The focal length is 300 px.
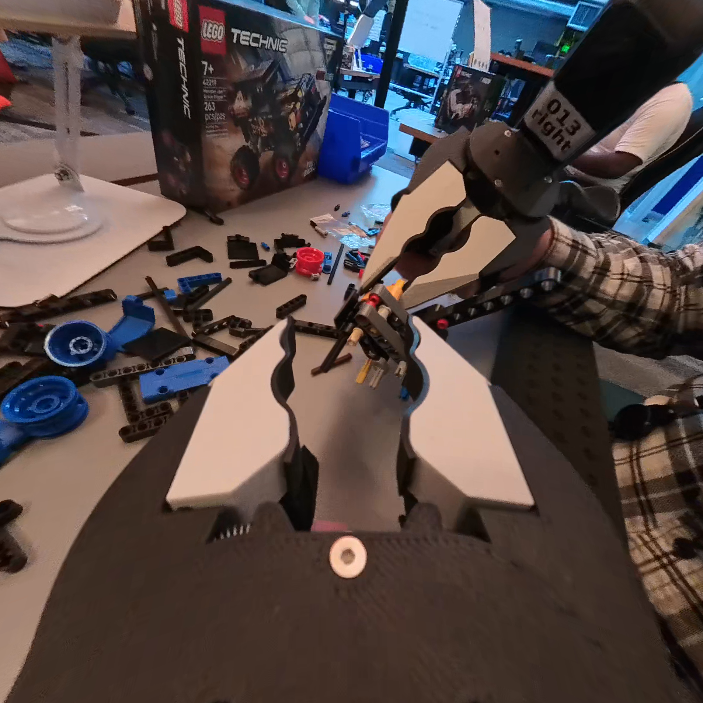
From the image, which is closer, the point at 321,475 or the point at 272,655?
the point at 272,655

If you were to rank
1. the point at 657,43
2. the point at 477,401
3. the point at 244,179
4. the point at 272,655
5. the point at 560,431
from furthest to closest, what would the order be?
the point at 244,179
the point at 560,431
the point at 657,43
the point at 477,401
the point at 272,655

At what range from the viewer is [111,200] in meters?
0.345

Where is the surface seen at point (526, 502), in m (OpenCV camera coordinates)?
(0.036, 0.031, 0.061)

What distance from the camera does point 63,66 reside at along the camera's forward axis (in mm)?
261

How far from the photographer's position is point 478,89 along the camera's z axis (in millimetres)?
1366

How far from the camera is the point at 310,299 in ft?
1.012

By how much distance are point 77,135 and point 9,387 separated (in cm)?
28.5

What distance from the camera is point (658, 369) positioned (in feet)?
5.391

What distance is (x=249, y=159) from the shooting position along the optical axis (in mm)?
384

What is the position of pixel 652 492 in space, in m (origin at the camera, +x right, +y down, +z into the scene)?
(0.219, 0.102, 0.217)

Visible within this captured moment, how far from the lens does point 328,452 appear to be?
201 mm

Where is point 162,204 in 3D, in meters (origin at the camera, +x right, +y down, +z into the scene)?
(-0.235, -0.183, 0.366)

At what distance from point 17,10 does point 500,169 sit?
1.094 ft

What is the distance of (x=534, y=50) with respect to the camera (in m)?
4.153

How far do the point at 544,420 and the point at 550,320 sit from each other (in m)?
0.156

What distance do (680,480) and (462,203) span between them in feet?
0.792

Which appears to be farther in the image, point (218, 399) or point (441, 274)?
point (441, 274)

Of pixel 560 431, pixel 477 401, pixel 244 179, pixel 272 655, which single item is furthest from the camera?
pixel 244 179

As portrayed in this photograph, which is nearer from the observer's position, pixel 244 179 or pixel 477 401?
pixel 477 401

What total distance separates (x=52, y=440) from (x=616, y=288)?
464 millimetres

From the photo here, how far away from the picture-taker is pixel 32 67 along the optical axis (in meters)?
2.916

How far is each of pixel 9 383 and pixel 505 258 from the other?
12.17 inches
